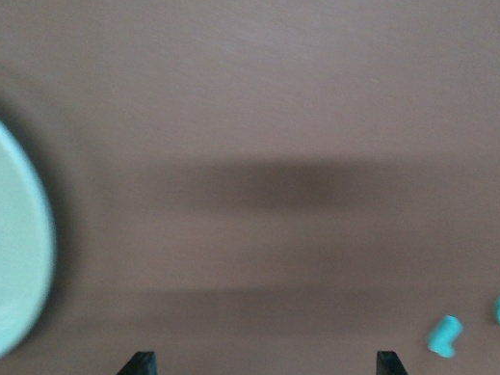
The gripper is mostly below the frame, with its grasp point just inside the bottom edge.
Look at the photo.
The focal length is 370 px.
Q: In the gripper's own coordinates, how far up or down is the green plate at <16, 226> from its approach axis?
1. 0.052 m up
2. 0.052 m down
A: 1
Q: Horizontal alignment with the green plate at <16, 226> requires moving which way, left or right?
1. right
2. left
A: 2
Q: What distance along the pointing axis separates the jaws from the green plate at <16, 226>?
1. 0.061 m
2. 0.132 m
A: 1
